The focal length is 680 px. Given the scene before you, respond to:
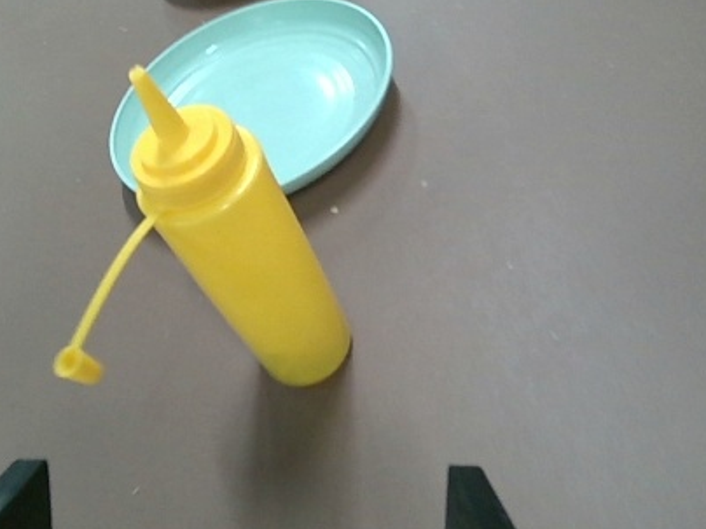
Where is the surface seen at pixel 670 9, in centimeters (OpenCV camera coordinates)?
(19.0, -15.4, 41.3)

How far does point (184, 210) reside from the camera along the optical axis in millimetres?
220

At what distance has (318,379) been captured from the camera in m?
0.32

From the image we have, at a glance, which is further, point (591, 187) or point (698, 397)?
point (591, 187)

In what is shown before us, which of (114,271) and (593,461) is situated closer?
(114,271)

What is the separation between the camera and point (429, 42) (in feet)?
1.50

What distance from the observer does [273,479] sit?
305mm

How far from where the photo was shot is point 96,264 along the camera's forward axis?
417 mm

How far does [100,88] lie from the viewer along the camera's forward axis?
1.758 feet

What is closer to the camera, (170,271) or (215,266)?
(215,266)

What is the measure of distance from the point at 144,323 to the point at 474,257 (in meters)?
0.19

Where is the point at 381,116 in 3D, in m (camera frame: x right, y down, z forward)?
(0.018, -0.094, 0.425)

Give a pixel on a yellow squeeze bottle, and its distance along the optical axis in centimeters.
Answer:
[242,248], 23.9 centimeters

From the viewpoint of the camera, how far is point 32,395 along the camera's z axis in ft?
1.21

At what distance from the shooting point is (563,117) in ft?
1.26

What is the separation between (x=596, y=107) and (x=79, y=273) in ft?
1.06

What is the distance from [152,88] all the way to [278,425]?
0.579ft

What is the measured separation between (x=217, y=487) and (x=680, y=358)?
20.8 cm
